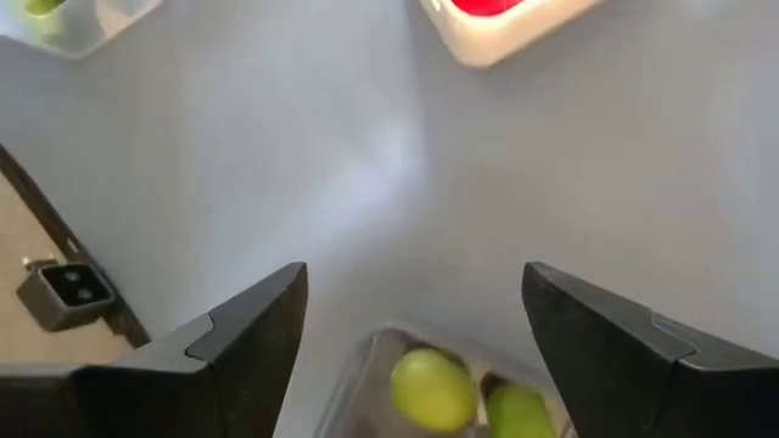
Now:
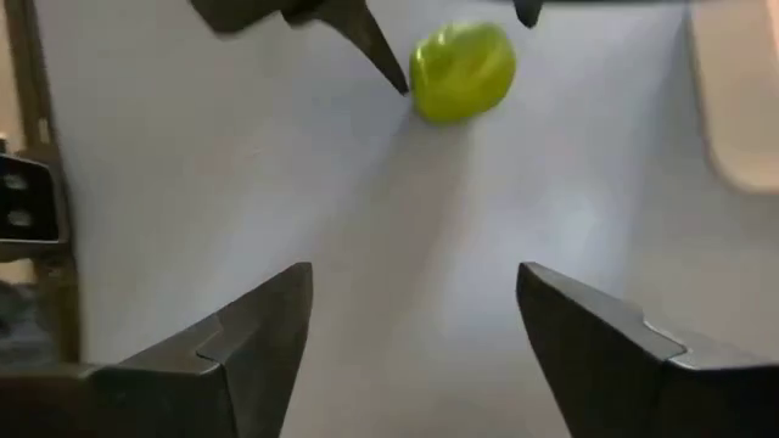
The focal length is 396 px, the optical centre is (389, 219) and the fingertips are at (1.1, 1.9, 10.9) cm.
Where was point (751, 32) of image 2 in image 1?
out of view
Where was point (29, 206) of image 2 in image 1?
[86, 286]
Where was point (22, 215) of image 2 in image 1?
[85, 292]
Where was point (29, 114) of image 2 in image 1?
[59, 240]
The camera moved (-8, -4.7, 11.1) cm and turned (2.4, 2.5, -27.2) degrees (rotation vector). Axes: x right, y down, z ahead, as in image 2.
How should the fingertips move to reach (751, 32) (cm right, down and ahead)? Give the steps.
Match in image 1: out of view, so can't triangulate
Depth ≈ 17.4 cm
Right of the camera ≈ 16.1 cm
Down from the camera ≈ -8.3 cm
From the fingertips = (right, down, depth) - fingertips = (16.1, -8.3, 17.4) - (1.1, 1.9, 10.9) = (15.0, -10.2, 6.5) cm
Between the fingers? no
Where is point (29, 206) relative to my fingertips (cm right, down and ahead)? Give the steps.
Match in image 1: (86, 286)
Lens distortion: small
With the camera's turn undone = (86, 286) rotated by (-2.4, -2.5, 27.2) degrees = (57, 149)
Parallax in y = 149 - 206 = -57 px
Pixels from centre = 149 - 219 = -70 px
Depth = (focal length × move down - pixels from centre × move ahead) / parallax = (396 × (-4.7) - (-70) × 11.1) / (-57) = (-1861.2 - (-777)) / (-57) = -1084.2 / (-57) = 19.0 cm
Right of the camera ≈ -17.5 cm
Down from the camera ≈ -0.7 cm
From the fingertips = (right, down, depth) - fingertips = (-17.5, -0.7, 19.0) - (1.1, 1.9, 10.9) = (-18.6, -2.6, 8.1) cm
Between the fingers? no
